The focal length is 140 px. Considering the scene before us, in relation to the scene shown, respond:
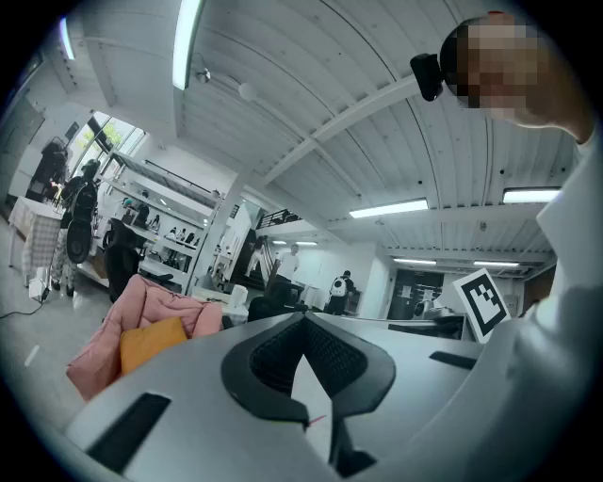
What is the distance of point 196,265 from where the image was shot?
1.940 metres

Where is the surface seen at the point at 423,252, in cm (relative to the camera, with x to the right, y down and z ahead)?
(332.4, 34.3, 314.6)

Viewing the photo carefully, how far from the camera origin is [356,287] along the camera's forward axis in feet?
11.198

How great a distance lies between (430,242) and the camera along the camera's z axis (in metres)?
2.801

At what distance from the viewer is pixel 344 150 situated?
5.333ft

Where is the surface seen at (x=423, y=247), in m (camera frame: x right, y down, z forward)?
(3.311, 0.188, 3.139)

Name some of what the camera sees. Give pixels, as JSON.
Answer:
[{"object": "seat", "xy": [151, 304]}]

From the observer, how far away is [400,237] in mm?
3135

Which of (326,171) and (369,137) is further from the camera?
(326,171)

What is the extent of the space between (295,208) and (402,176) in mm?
2186

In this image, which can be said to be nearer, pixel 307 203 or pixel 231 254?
pixel 307 203

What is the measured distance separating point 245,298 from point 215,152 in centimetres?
253.7

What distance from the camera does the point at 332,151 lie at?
169.6 centimetres

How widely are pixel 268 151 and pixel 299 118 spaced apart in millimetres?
822

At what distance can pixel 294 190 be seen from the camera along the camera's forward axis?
2.896m

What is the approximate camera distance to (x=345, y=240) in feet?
13.103

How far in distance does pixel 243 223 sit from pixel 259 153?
299.0cm

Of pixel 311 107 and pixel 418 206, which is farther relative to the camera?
pixel 418 206
